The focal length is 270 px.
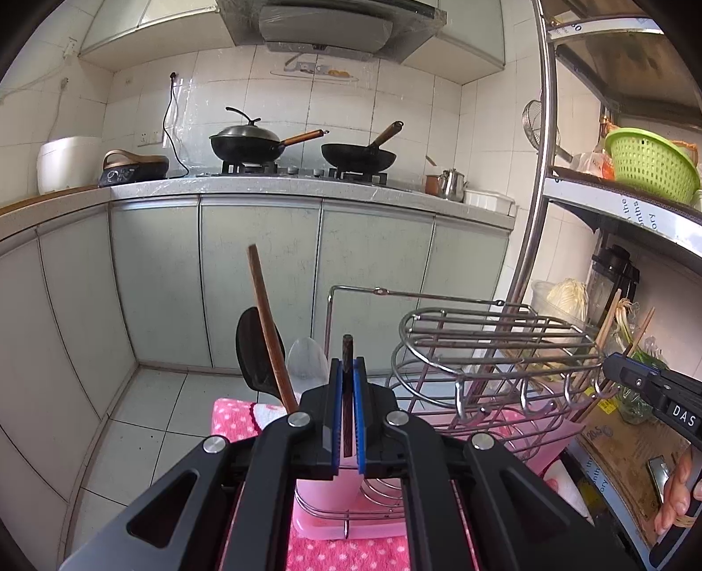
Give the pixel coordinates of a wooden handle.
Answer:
(267, 325)

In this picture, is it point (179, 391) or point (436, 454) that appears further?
point (179, 391)

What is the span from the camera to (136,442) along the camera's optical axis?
23.34 inches

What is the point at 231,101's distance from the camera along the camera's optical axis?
41.72 inches

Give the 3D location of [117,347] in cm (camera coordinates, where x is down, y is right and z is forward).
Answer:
(22.5, -90.0, 74.4)

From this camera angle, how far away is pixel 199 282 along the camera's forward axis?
83.5cm

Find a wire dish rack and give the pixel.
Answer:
(492, 347)

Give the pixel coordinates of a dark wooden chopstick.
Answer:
(348, 396)

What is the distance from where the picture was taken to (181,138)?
106.5 centimetres

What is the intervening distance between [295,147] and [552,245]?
4.005 ft

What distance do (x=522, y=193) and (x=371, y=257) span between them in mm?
696

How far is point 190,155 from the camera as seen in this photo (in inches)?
43.90

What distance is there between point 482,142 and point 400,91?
20.46 inches

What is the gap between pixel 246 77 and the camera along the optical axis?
1025mm

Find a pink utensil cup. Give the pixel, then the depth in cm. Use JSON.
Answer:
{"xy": [326, 503], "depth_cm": 16.9}

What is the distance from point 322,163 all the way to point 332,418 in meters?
1.387

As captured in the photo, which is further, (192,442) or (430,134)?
(430,134)

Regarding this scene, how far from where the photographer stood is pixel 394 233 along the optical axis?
0.908 meters

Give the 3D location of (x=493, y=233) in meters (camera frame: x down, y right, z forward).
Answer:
(-0.214, 0.573, 0.984)

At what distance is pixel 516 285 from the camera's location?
513 mm

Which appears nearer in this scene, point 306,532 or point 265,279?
point 306,532

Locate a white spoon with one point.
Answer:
(306, 359)

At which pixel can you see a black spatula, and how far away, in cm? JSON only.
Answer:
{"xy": [252, 347], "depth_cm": 13.1}
